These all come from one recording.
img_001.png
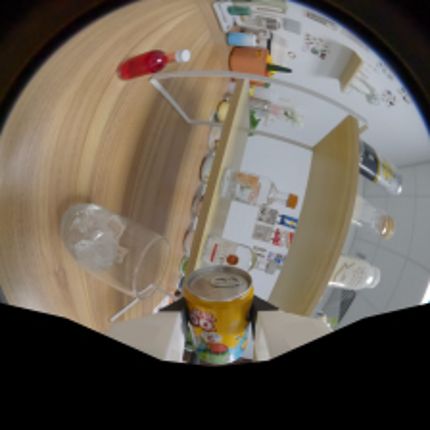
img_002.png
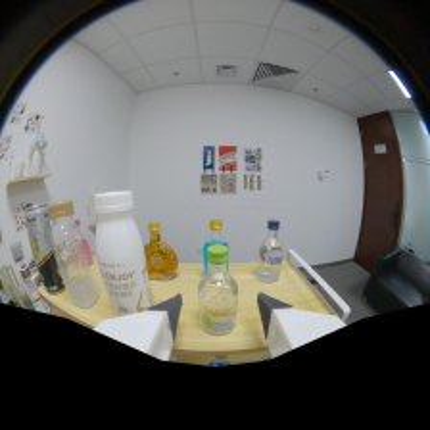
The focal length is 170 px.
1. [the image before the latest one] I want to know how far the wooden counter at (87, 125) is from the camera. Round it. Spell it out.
thirteen centimetres
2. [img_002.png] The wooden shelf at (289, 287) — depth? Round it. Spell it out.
twenty-three centimetres
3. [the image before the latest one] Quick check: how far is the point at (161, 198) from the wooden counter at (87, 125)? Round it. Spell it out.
twenty-seven centimetres
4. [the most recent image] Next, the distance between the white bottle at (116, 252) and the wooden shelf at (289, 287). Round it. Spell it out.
twenty-four centimetres
